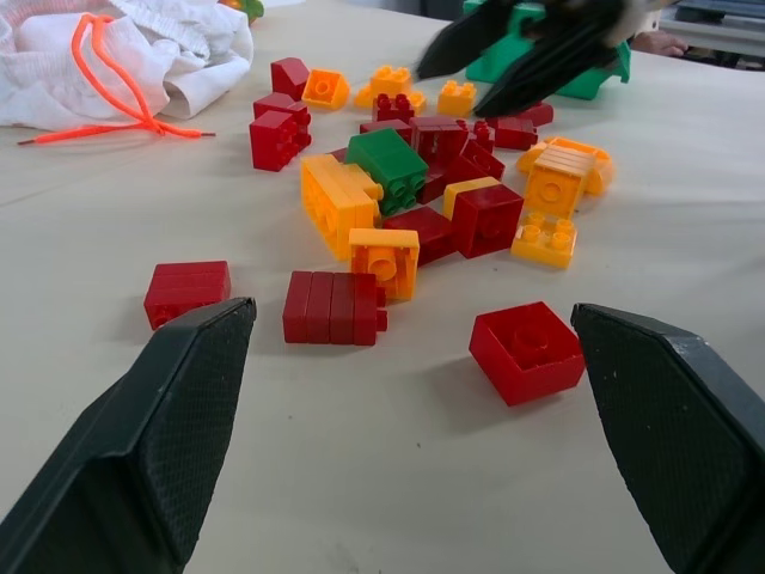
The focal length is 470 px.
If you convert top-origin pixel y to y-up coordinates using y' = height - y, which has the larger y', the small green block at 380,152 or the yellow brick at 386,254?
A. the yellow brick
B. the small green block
B
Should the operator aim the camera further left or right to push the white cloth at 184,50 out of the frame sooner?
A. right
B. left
A
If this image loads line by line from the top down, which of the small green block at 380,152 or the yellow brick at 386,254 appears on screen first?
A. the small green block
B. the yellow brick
A
